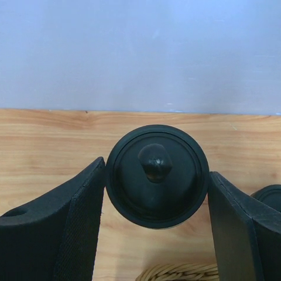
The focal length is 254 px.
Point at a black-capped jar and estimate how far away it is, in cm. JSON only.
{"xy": [156, 176], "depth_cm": 11.9}
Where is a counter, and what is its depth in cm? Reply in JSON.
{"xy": [0, 152], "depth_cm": 36.1}
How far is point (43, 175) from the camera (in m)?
0.350
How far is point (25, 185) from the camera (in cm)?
34.4
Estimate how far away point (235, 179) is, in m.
0.356
